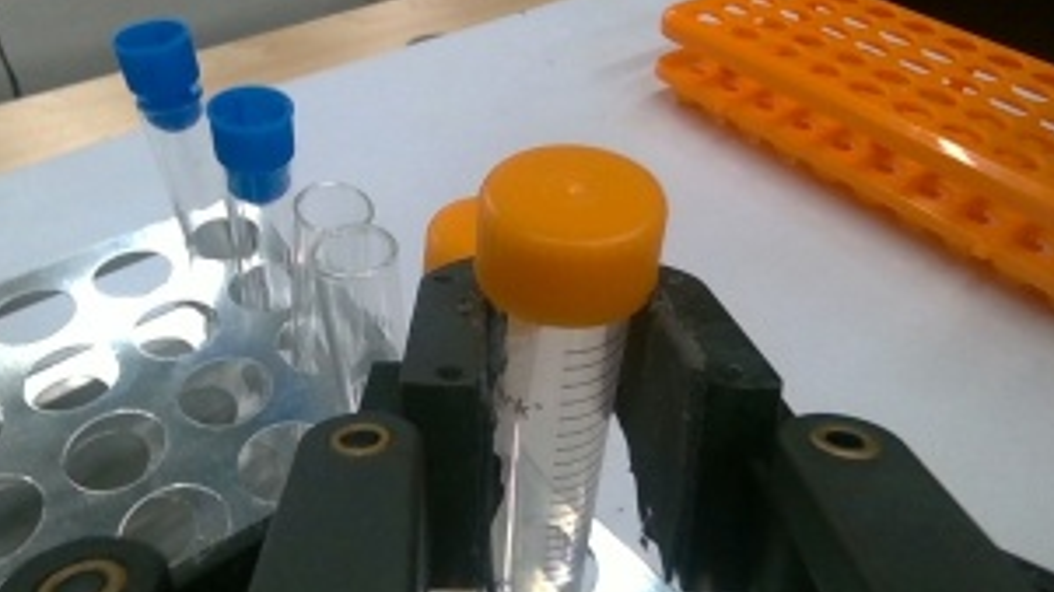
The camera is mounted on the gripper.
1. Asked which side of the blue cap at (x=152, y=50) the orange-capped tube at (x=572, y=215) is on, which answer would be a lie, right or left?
Left.
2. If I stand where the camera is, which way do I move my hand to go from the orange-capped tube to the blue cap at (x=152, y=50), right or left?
Left.
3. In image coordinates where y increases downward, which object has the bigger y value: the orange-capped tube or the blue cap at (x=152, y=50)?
The orange-capped tube.
